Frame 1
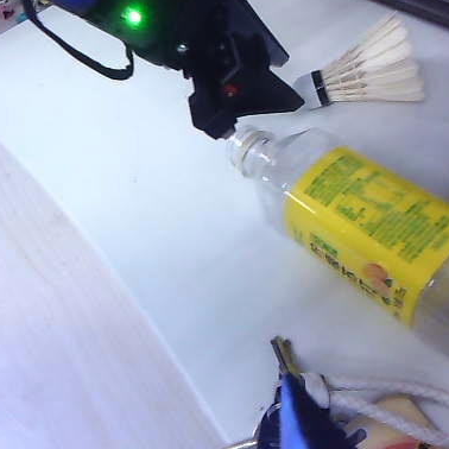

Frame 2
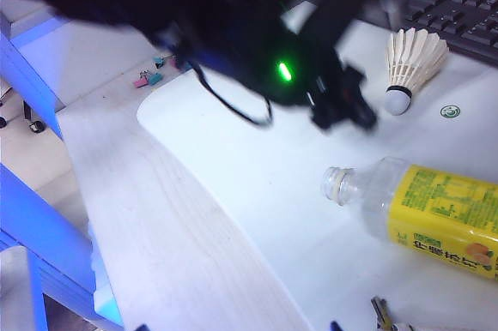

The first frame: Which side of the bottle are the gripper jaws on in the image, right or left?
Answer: Left
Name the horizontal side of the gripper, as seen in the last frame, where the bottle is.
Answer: Right
